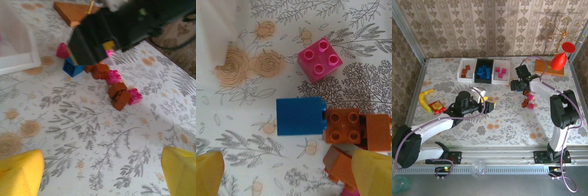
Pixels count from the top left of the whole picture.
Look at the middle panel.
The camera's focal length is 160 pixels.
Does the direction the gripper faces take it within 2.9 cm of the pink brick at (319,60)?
No
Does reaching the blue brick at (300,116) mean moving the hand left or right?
Right
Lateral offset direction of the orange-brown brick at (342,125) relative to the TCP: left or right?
Right
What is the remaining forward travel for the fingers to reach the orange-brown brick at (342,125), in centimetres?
4.8 cm
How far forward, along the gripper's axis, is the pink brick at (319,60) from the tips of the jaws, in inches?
3.2 in
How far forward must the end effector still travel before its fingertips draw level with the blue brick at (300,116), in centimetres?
4.6 cm
